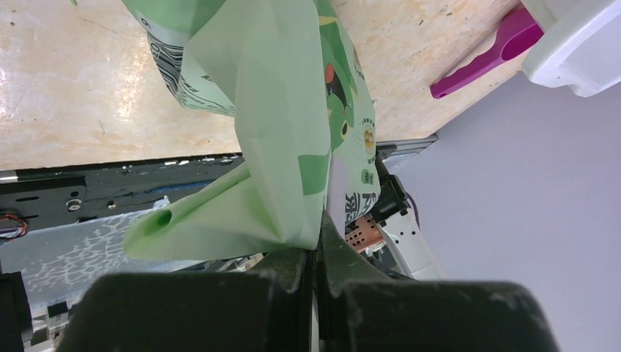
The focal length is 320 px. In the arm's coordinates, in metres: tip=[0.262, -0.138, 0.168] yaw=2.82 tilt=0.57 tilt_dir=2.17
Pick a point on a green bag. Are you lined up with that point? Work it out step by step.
Green bag: pixel (259, 61)
Where the gripper would land: above the picture
Offset right in the picture: about -0.001 m
Offset up in the picture: about 0.068 m, after correcting for the viewing angle (in raw pixels, the point is below the landing spot)
Picture right, in the arm's axes = (cos(yaw), sin(yaw)) = (cos(2.82), sin(2.82)) = (-0.949, 0.316)
Picture up, in the arm's axes = (-sin(yaw), cos(yaw)) = (-0.316, -0.949)
Move = offset right * picture right + offset up * picture up = -0.001 * (-0.949, 0.316) + 0.068 * (-0.316, -0.949) = (-0.021, -0.065) m
Goal = tip + move = (0.262, -0.138) + (-0.021, -0.065) = (0.241, -0.203) m
Distance to move = sqrt((-0.021)^2 + (-0.065)^2) = 0.068 m
Lined up (within 0.02 m)? 0.068 >= 0.02, so no
